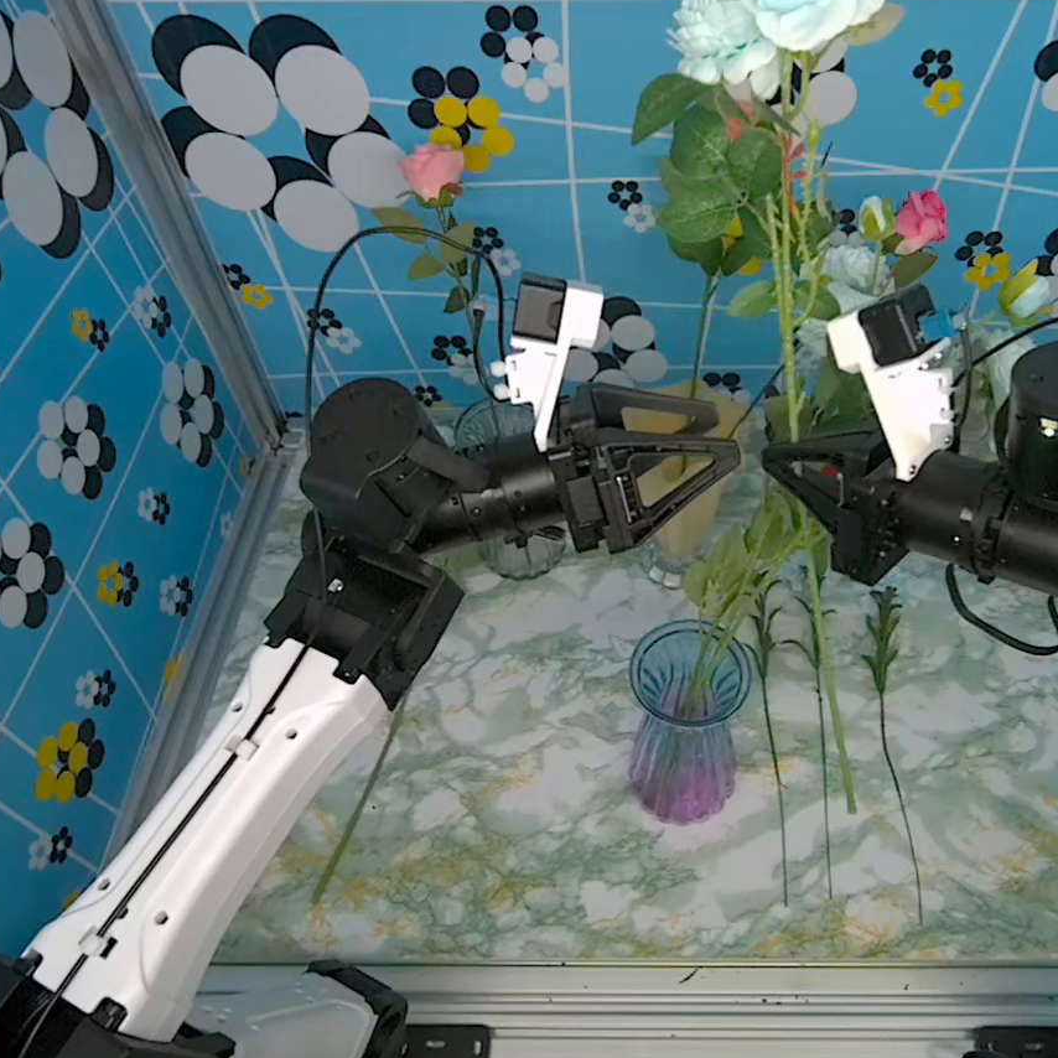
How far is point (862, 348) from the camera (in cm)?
46.4
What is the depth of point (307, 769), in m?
0.458
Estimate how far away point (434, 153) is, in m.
0.876
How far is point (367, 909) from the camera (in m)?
0.840
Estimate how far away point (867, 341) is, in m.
0.463
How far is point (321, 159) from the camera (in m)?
0.984
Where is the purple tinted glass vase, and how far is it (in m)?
(689, 679), 0.779 m
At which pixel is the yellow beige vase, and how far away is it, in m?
(691, 534), 0.960 m
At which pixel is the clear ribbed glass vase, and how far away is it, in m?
(504, 425), 0.971 m
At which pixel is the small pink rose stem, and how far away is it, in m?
(922, 218), 0.788 m
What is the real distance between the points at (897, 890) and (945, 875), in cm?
5.0
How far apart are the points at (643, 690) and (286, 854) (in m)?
0.409
